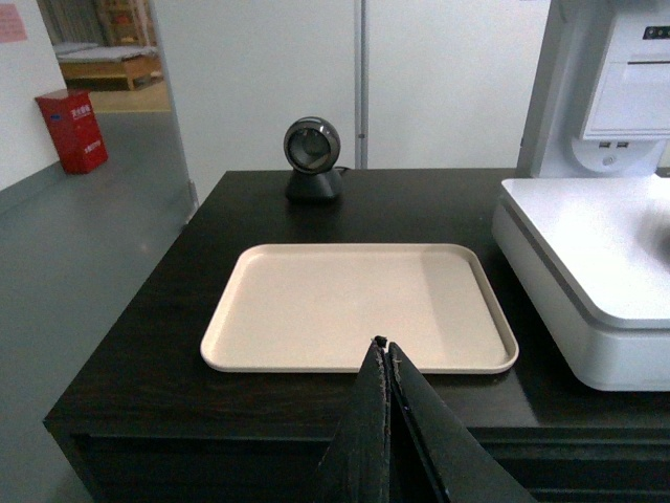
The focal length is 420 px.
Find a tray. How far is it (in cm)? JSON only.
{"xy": [304, 308], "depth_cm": 47.4}
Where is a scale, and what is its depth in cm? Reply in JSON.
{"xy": [576, 162], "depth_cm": 60.5}
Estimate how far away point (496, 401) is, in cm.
35.8
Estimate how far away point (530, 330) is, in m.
0.429
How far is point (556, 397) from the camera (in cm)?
35.9
